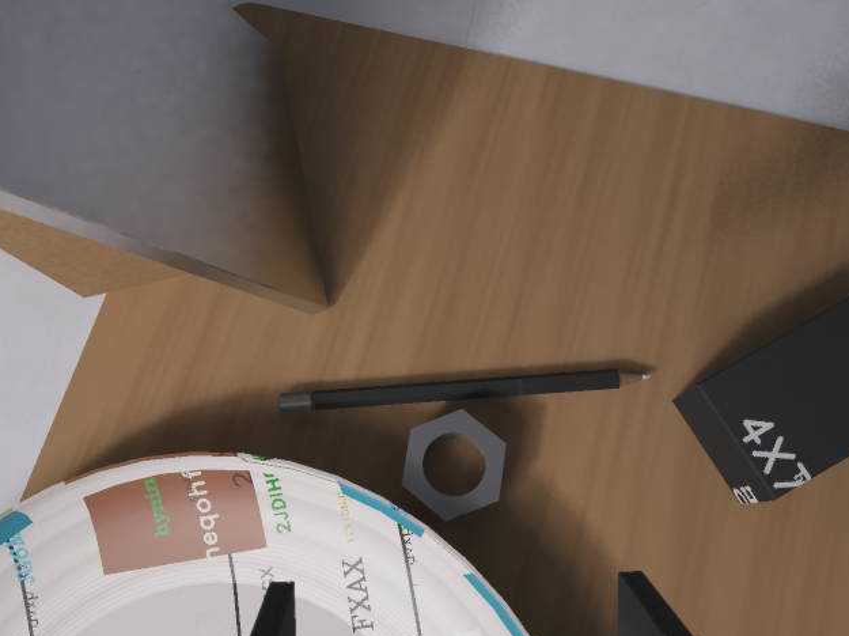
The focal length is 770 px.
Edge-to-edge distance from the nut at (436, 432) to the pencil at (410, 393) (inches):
0.2 inches
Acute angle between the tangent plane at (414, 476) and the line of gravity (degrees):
89°
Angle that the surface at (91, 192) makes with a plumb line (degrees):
20°
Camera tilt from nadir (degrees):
16°
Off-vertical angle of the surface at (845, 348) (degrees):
90°
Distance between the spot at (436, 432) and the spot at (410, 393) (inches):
0.8 inches
